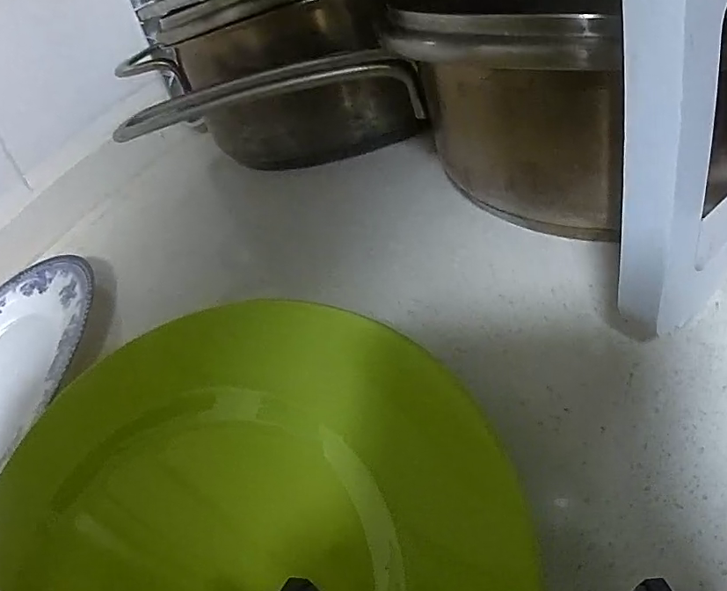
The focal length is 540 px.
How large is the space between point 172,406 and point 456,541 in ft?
0.392

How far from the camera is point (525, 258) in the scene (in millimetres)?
201

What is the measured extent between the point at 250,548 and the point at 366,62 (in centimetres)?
20.0

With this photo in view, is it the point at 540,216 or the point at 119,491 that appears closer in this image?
the point at 119,491

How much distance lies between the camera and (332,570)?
13.0 centimetres

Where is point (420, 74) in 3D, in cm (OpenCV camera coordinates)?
(1.9, -9.2, 21.1)

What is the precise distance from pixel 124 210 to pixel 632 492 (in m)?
0.364

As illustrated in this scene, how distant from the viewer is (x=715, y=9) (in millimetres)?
82

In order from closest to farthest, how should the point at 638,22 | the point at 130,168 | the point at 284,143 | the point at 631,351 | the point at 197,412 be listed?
the point at 638,22 < the point at 631,351 < the point at 197,412 < the point at 284,143 < the point at 130,168

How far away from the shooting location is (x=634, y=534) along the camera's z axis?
0.115m

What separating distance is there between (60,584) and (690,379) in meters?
0.227

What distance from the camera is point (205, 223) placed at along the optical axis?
0.985ft

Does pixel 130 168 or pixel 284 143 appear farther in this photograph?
pixel 130 168

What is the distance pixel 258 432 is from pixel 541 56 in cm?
14.5

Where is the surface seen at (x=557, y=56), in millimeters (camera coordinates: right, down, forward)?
(51, -73, 142)

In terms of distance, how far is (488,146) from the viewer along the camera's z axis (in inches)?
7.75

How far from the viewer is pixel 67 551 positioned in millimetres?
164

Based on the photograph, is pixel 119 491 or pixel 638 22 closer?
pixel 638 22

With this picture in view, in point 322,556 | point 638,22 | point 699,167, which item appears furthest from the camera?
point 322,556

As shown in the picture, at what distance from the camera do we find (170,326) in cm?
20.2

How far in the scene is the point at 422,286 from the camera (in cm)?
20.4

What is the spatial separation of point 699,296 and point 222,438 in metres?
0.165

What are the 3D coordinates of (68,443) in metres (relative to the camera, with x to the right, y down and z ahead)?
(-0.119, 0.049, 0.187)
